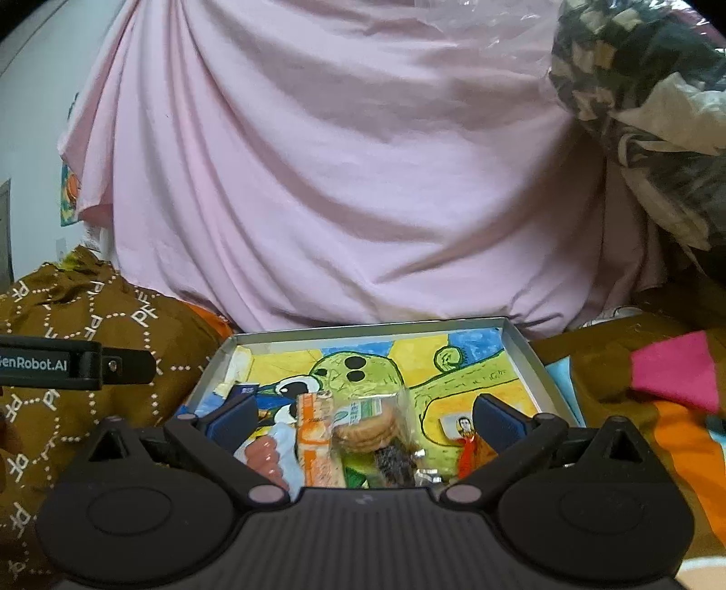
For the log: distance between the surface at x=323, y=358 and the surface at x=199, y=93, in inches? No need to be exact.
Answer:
18 inches
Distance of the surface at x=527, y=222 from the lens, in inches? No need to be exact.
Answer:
15 inches
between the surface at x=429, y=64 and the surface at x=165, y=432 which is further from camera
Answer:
the surface at x=429, y=64
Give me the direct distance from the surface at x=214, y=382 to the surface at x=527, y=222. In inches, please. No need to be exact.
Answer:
17 inches
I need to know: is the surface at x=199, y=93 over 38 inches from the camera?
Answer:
no
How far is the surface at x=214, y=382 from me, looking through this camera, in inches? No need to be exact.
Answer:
14 inches
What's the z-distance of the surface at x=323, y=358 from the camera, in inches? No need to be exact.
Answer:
16 inches
